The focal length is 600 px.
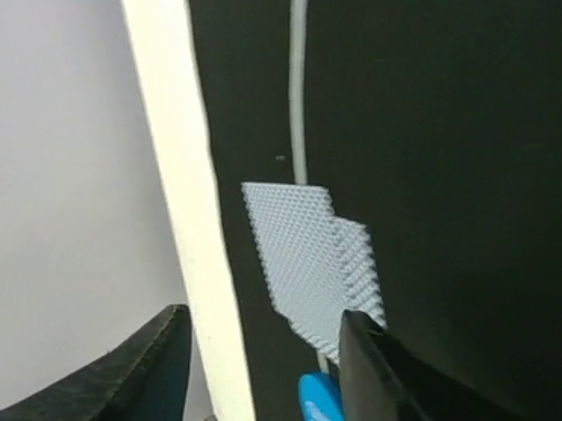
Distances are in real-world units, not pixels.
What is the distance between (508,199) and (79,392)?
0.271 feet

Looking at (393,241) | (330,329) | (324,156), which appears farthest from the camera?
(330,329)

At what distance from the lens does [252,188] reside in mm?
264

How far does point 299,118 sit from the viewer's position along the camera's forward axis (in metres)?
0.19

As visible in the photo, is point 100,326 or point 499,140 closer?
point 499,140

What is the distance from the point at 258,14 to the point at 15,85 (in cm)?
32.6

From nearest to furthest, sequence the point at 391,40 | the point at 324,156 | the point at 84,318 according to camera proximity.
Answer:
1. the point at 391,40
2. the point at 324,156
3. the point at 84,318

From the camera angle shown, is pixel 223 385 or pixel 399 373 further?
pixel 223 385

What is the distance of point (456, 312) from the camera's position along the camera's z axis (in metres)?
0.14

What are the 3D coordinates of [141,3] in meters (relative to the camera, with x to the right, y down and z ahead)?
(-0.084, -0.124, 0.364)

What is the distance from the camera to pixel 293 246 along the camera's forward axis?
0.23 meters

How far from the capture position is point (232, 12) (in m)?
0.22

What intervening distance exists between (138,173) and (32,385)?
0.23 meters

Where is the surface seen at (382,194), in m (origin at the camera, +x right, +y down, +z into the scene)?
(0.027, -0.004, 0.157)

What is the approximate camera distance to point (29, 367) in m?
0.55

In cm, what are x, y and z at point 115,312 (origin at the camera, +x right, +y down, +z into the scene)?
(-15.9, 9.9, 57.0)

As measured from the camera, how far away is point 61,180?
1.644 feet

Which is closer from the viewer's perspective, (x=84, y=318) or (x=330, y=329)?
(x=330, y=329)

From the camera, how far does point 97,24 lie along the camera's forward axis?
1.533ft

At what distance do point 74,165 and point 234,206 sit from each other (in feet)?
0.83

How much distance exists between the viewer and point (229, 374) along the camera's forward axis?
17.84 inches

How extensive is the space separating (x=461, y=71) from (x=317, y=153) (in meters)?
0.08

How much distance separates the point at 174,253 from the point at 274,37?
1.318ft
